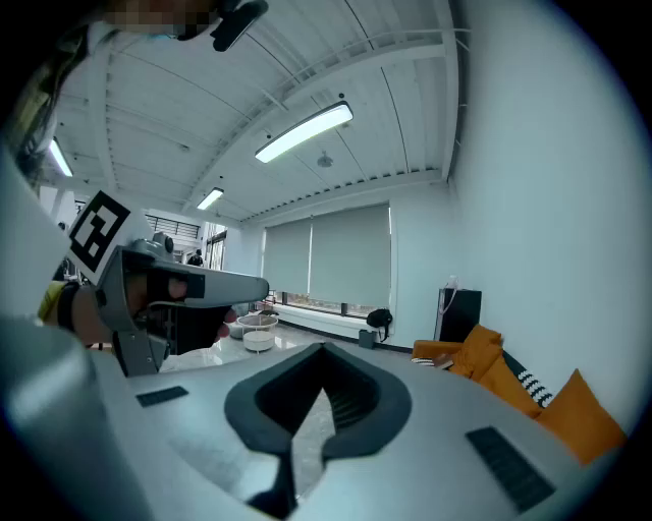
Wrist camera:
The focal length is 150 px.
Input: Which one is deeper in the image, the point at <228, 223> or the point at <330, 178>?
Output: point at <228, 223>
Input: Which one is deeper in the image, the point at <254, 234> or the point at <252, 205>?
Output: point at <254, 234>
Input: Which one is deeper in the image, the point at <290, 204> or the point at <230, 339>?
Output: point at <290, 204>
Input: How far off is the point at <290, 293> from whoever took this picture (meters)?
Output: 3.80
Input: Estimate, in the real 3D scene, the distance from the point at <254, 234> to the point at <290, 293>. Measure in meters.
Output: 2.16
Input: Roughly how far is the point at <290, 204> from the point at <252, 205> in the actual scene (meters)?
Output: 1.02
